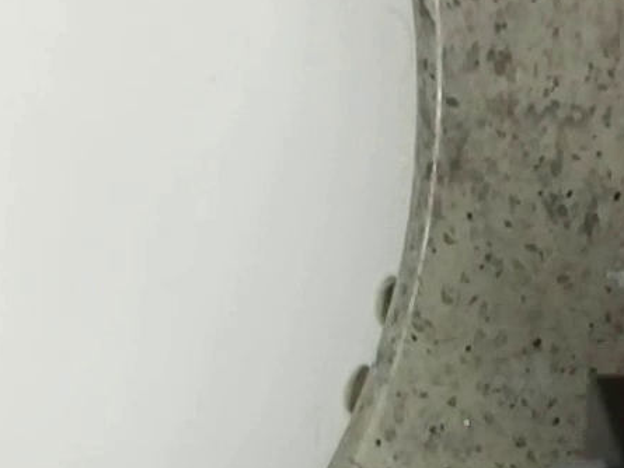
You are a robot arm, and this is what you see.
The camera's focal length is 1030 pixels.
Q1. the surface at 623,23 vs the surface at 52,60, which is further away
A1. surface at 52,60

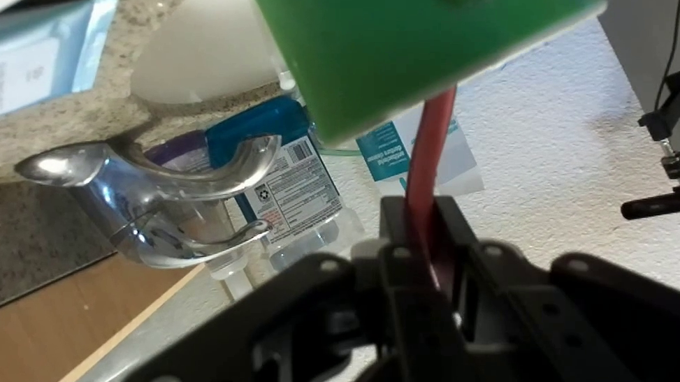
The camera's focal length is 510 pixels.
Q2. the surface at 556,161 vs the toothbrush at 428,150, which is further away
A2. surface at 556,161

